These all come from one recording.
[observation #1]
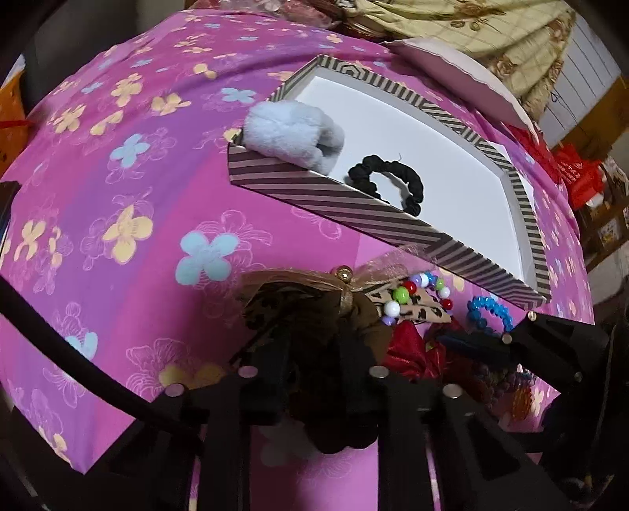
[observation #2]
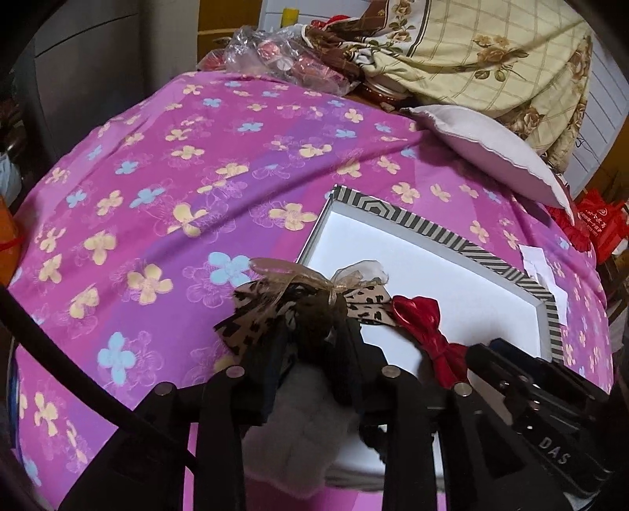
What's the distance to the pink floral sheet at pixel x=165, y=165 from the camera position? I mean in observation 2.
9.9 inches
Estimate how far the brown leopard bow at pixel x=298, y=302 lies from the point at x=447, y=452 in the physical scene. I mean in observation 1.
3.6 inches
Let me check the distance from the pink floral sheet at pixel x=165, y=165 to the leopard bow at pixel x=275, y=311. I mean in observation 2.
10.5 inches
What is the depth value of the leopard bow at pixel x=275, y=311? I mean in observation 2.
4.8 inches
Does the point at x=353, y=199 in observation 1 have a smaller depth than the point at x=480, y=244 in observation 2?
yes
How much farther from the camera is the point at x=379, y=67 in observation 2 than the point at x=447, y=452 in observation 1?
17.5 inches
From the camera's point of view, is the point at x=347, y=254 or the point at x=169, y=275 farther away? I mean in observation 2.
the point at x=347, y=254
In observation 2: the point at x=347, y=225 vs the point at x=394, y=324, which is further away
the point at x=347, y=225
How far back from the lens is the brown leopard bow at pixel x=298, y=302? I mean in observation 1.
4.6 inches
